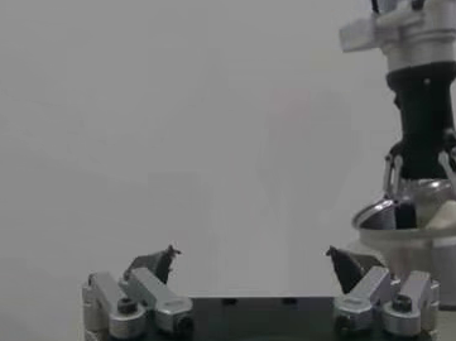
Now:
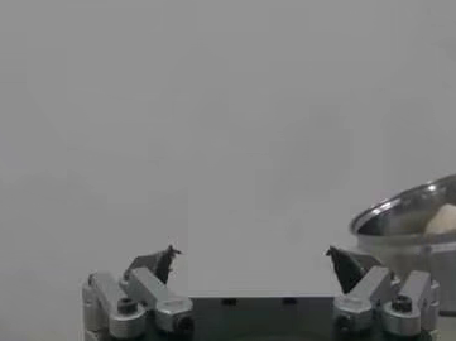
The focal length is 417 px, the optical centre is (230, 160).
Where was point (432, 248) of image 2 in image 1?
[434, 242]
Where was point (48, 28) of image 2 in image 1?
[54, 20]
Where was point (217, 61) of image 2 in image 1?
[223, 55]
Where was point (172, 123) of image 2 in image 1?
[176, 116]
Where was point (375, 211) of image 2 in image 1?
[378, 207]
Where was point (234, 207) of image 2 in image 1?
[237, 201]
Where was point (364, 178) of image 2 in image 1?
[367, 174]
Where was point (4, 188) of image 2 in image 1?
[9, 179]
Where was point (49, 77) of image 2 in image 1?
[55, 69]
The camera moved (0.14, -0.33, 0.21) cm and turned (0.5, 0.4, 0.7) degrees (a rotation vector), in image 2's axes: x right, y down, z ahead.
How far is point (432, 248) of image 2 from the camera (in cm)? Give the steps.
In image 1: (434, 242)
Lens distortion: small
With the camera's turn undone = (434, 242) rotated by (-0.5, -0.4, -0.7) degrees = (432, 243)
Shift in y = 243 - 248 = -5 px, too small to triangulate
Depth by eye ~ 33.2 cm
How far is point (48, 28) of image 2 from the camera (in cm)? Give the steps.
In image 1: (54, 20)
Lens distortion: small
With the camera's turn undone = (54, 20) rotated by (-0.5, -0.4, -0.7) degrees = (49, 26)
Shift in y = 26 - 28 = -2 px, too small to triangulate
Depth by eye ~ 60.7 cm
